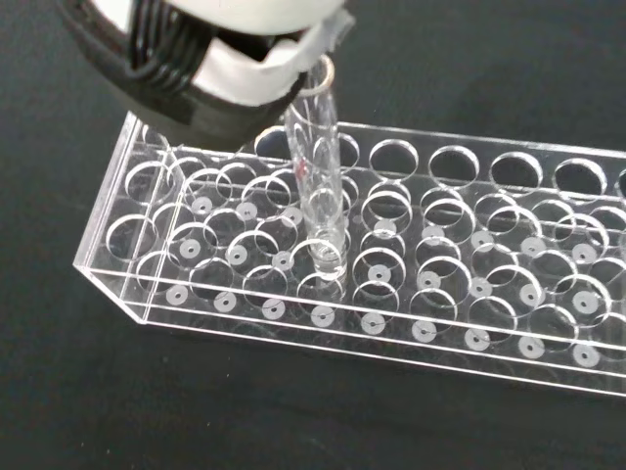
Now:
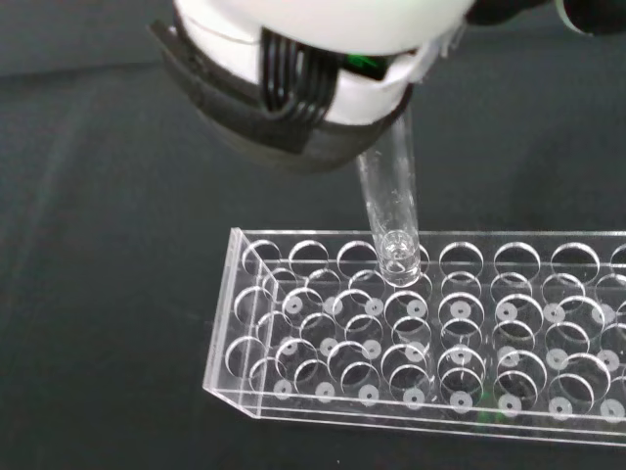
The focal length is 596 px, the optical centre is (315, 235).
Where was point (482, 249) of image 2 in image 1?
[419, 149]
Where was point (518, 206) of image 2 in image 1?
[460, 131]
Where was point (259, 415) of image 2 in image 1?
[145, 320]
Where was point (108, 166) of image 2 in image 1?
[5, 34]
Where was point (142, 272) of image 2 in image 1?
[28, 154]
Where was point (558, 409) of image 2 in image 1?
[475, 340]
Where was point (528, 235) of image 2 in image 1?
[470, 140]
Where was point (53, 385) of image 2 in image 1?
out of view
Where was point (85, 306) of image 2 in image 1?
out of view
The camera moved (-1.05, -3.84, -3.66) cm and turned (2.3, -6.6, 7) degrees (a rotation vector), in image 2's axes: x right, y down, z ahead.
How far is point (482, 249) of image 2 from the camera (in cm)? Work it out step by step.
In image 1: (419, 149)
Lens distortion: small
Corrected for the turn = (419, 149) rotated by (-2.3, 6.6, -7) degrees = (480, 155)
Parallax in y = 155 - 249 = -94 px
Pixels from centre = 155 - 235 = -80 px
Depth = (focal length * move down - pixels from centre * move ahead) / parallax = (596 * (-3.84) - (-80) * (-3.66)) / (-94) = (-2288.64 - 292.8) / (-94) = -2581.44 / (-94) = 27.5 cm
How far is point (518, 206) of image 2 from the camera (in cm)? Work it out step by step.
In image 1: (460, 131)
Lens distortion: small
Corrected for the turn = (460, 131) rotated by (-2.3, 6.6, -7) degrees = (521, 131)
Parallax in y = 131 - 206 = -75 px
Pixels from centre = 131 - 235 = -104 px
Depth = (focal length * move down - pixels from centre * move ahead) / parallax = (596 * (-3.84) - (-104) * (-3.66)) / (-75) = (-2288.64 - 380.64) / (-75) = -2669.28 / (-75) = 35.6 cm
